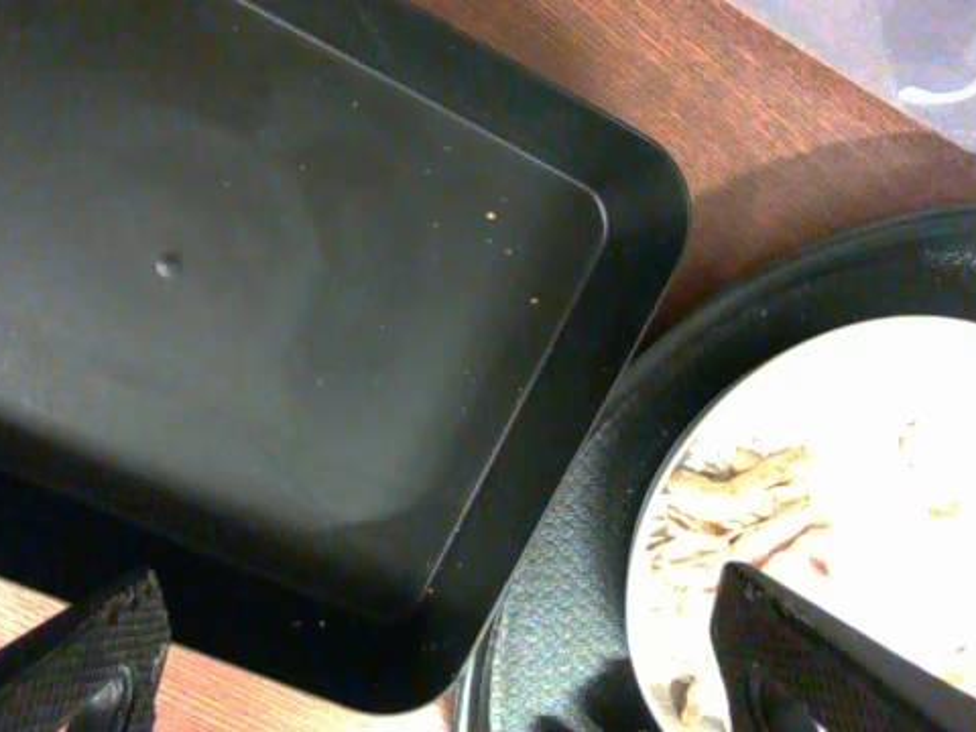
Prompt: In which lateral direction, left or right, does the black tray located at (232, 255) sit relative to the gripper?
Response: Going by the photo, left.

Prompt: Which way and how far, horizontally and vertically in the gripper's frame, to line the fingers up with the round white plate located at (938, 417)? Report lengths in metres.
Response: The in-plane displacement from the gripper axis to the round white plate located at (938, 417) amounts to 0.183 metres right and 0.051 metres down.

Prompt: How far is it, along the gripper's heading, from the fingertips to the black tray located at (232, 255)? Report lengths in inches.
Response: 5.3 inches.

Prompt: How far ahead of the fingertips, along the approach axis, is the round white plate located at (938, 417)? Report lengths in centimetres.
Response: Estimated 13.8 centimetres.

